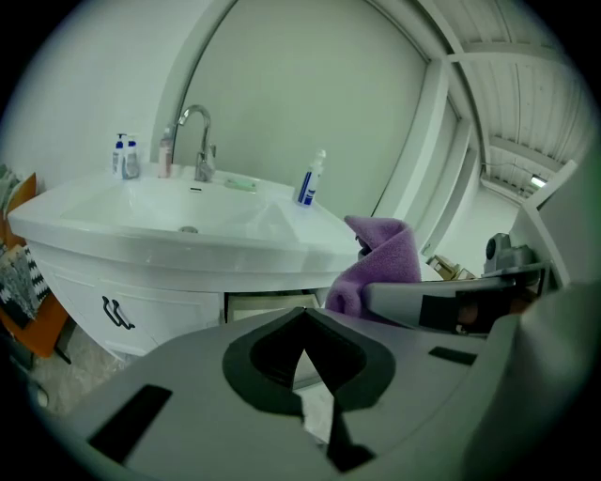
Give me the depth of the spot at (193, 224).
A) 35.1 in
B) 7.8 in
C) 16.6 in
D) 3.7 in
C
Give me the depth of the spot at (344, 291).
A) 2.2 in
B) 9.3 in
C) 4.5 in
C
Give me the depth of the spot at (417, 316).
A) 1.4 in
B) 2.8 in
B
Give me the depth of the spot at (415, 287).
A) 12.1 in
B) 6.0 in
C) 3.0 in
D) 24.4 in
C
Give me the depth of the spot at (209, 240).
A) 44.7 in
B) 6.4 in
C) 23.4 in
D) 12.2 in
B
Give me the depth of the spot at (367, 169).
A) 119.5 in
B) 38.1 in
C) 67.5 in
B
